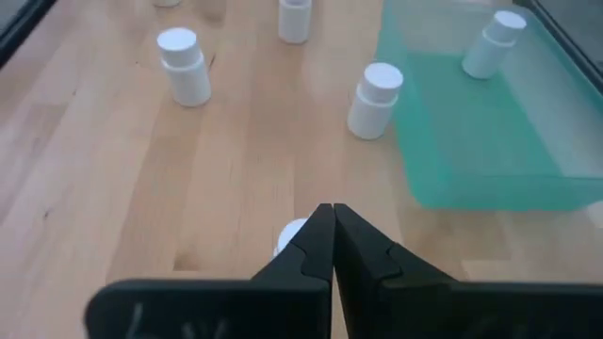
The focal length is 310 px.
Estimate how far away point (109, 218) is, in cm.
24.4
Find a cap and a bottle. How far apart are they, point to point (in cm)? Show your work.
Cap: pixel (176, 39), depth ≈ 27.4 cm
Bottle: pixel (380, 85), depth ≈ 26.6 cm
Offset across the image ≈ 18.6 cm
Depth offset = 27.4 − 26.6 = 0.8 cm
Distance = √(offset across the image² + depth offset²) = √(18.6² + 0.8²) = 18.6 cm
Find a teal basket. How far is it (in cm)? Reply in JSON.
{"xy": [501, 135], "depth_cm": 33.3}
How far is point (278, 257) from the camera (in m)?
0.066
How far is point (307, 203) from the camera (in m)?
0.267
